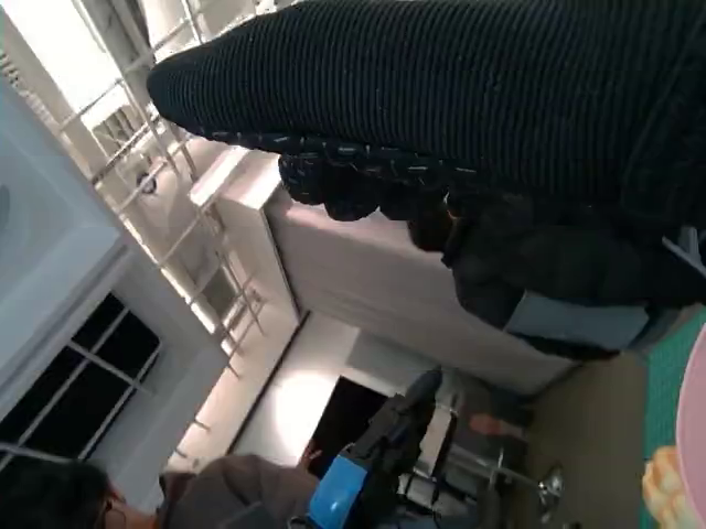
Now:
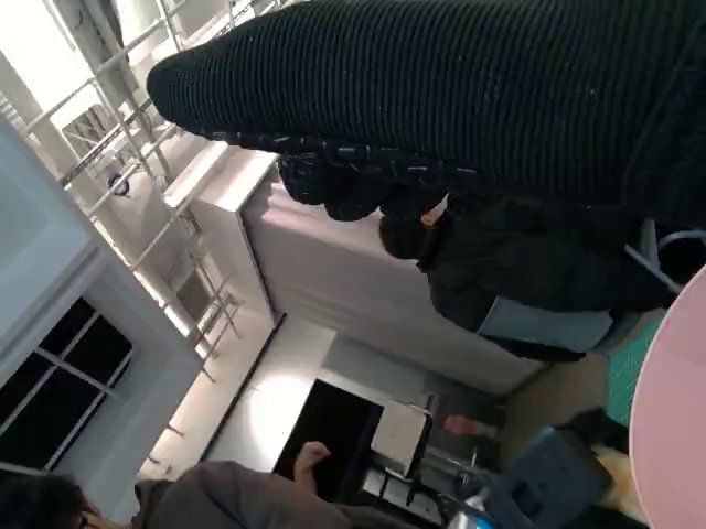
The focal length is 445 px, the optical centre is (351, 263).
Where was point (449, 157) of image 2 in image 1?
on the gripper
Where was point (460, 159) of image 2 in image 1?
on the gripper
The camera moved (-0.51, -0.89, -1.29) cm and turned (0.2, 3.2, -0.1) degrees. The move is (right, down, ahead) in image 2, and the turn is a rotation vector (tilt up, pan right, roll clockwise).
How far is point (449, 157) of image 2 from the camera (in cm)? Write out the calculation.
In image 1: it moves with the camera, so can't triangulate
Depth by eye ≈ 7.0 cm
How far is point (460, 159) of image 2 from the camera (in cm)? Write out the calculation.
In image 1: it moves with the camera, so can't triangulate
Depth by eye ≈ 6.9 cm
